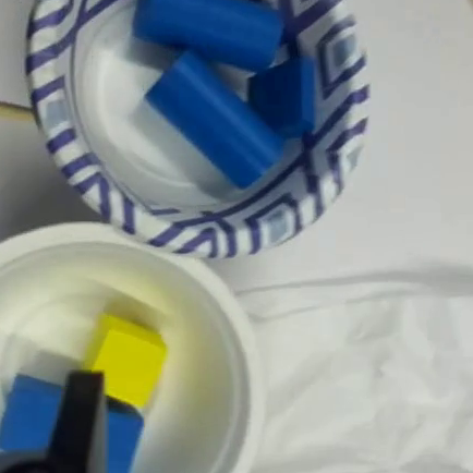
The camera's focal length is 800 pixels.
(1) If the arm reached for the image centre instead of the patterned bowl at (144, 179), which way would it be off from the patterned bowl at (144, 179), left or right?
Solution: right
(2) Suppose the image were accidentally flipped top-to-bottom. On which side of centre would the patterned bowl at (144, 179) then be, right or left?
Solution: left
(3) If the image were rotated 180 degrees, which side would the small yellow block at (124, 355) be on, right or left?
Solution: right
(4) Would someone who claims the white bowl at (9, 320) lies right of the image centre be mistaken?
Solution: yes
